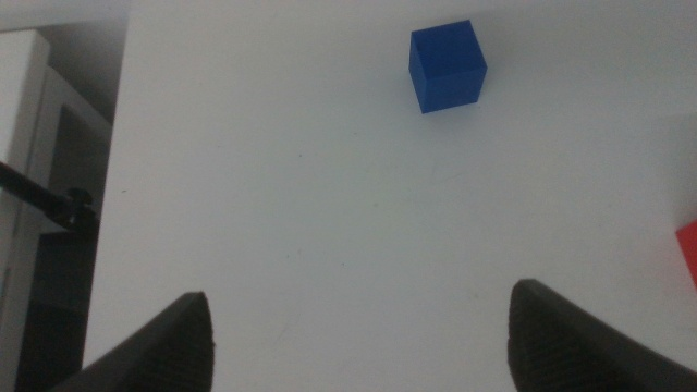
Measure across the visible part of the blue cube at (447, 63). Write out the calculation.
Real span ~ 6.7 cm
Edge pixels: (439, 26), (456, 105)
Span in pixels = sqrt((456 - 439)**2 + (105 - 26)**2) = 81 px
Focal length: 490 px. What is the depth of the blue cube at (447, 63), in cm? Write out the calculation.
Depth = focal length * real span / span in pixels = 490 * 6.7 / 81 = 40.5 cm
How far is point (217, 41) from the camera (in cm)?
49.2
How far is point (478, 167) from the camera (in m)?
0.415
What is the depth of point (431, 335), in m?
0.364
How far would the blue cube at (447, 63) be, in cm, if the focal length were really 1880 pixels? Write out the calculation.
Depth = focal length * real span / span in pixels = 1880 * 6.7 / 81 = 155.5 cm
